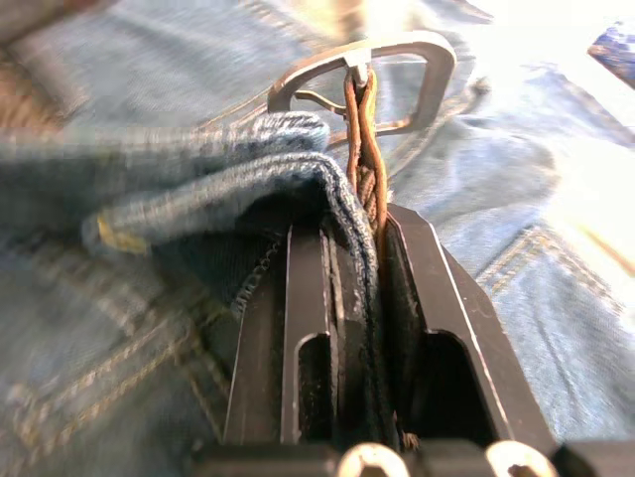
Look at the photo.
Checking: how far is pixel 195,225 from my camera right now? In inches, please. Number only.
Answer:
3.1
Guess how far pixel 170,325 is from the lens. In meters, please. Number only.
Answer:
0.125
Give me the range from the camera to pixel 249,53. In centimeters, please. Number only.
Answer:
25.3
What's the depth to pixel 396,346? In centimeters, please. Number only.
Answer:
6.5
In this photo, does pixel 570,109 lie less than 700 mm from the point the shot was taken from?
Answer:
Yes
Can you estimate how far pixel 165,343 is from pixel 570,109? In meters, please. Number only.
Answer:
0.316
